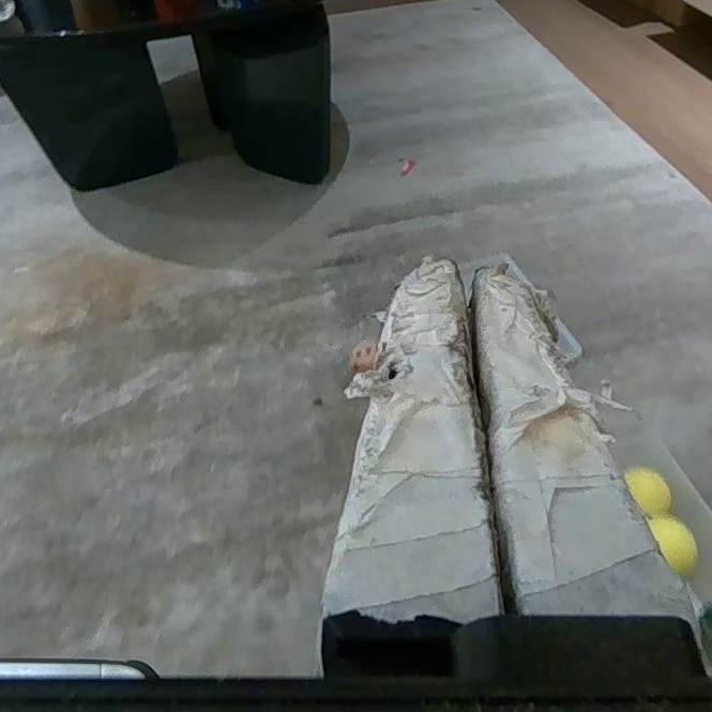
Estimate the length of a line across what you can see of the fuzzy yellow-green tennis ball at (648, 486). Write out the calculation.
Real size ≈ 5.6 cm
Edges: (639, 468), (662, 514)
Size in pixels = √((662 − 639)² + (514 − 468)²) = 51 px
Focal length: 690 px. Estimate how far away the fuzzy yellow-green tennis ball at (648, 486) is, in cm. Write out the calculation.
Distance from the camera = focal length × real size ÷ size in pixels = 690 × 5.6 ÷ 51 = 75.8 cm
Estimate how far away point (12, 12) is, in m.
1.005
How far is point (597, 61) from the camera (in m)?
1.876
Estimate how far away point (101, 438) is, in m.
0.968
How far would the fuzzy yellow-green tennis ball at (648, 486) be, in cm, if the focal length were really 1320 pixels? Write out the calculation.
Distance from the camera = focal length × real size ÷ size in pixels = 1320 × 5.6 ÷ 51 = 144.9 cm
